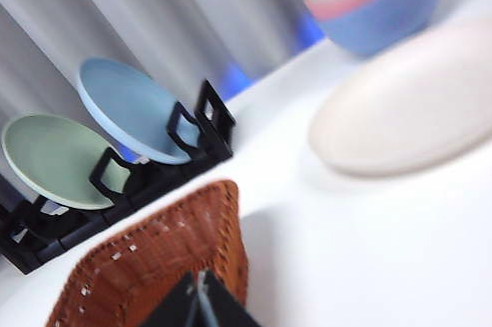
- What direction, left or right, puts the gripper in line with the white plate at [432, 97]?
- right
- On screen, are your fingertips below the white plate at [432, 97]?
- yes
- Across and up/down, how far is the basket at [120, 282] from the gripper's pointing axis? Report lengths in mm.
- 79 millimetres to the left and 176 millimetres down
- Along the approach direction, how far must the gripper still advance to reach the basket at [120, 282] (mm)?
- 293 millimetres
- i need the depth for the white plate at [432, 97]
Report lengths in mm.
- 412 millimetres
